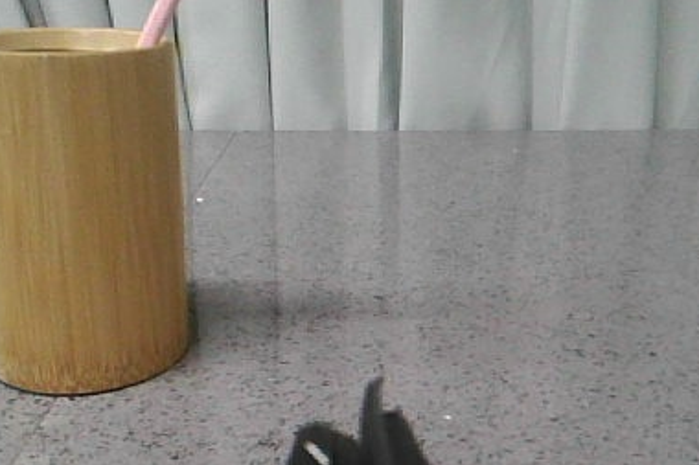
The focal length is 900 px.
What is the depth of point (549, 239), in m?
0.51
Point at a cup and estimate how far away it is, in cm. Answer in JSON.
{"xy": [63, 111], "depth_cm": 31.3}
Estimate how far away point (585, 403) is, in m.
0.34
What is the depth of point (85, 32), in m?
0.38
